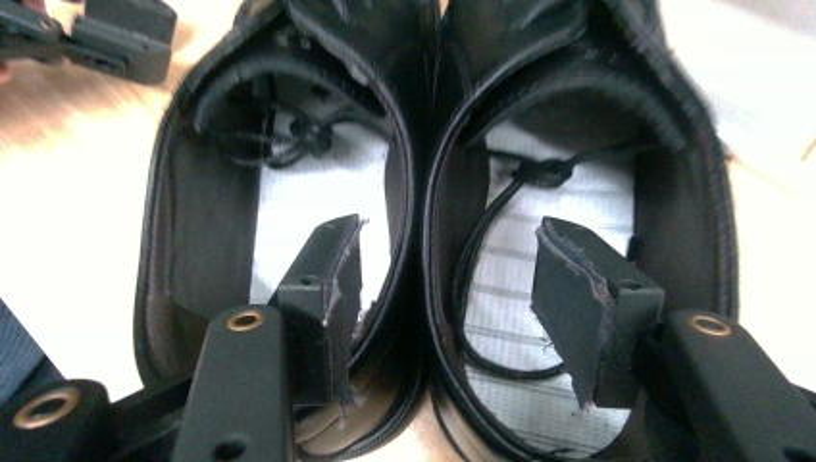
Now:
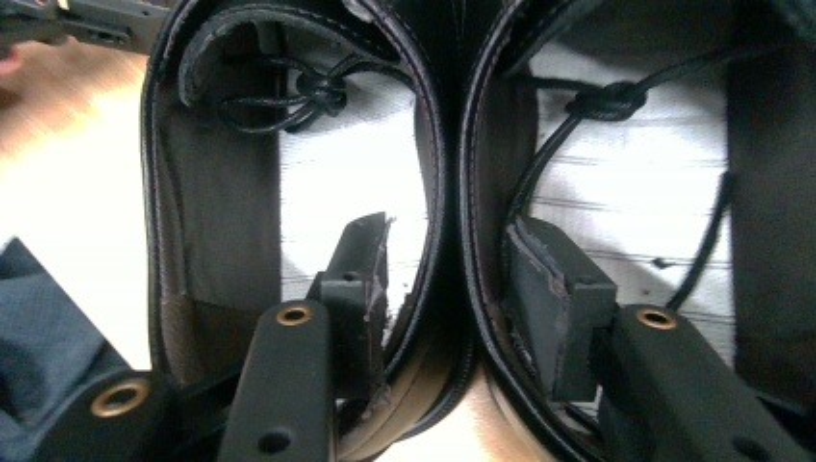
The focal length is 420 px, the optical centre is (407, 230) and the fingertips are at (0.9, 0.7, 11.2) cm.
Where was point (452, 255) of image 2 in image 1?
[412, 273]
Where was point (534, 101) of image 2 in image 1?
[486, 166]
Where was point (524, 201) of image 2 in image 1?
[474, 247]
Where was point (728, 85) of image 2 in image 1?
[635, 170]
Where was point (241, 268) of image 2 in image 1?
[216, 283]
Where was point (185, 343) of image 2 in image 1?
[168, 337]
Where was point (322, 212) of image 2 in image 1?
[289, 242]
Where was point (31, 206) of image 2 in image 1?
out of view
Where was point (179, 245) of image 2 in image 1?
[168, 252]
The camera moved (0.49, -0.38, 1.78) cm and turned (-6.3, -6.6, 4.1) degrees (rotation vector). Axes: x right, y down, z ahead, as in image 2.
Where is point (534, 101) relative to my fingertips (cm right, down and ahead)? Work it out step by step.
Match in image 1: (486, 166)
Lens distortion: small
Corrected for the turn = (486, 166) rotated by (6.3, 6.6, -4.1) degrees = (533, 108)
Disparity in y = 108 - 101 = 7 px, too small to triangulate
Depth by eye ≈ 14.3 cm
Right of the camera = (x - centre x) · depth / focal length = (534 - 407) · 14.3 / 420 = 4.3 cm
Down from the camera = (y - centre y) · depth / focal length = (101 - 230) · 14.3 / 420 = -4.4 cm
From the fingertips = (right, down, depth) - fingertips = (4.3, -4.4, 14.3) - (0.9, 0.7, 11.2) = (3.4, -5.1, 3.1) cm
Between the fingers? no
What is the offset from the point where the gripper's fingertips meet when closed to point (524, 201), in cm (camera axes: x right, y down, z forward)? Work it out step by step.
Match in image 1: (474, 247)
Lens distortion: small
Corrected for the turn = (474, 247) rotated by (6.3, 6.6, -4.1) degrees = (524, 194)
Disparity in y = 194 - 201 = -7 px, too small to triangulate
Depth by eye ≈ 13.7 cm
Right of the camera = (x - centre x) · depth / focal length = (524 - 407) · 13.7 / 420 = 3.8 cm
Down from the camera = (y - centre y) · depth / focal length = (201 - 230) · 13.7 / 420 = -0.9 cm
From the fingertips = (right, down, depth) - fingertips = (3.8, -0.9, 13.7) - (0.9, 0.7, 11.2) = (2.9, -1.6, 2.5) cm
Between the fingers? no
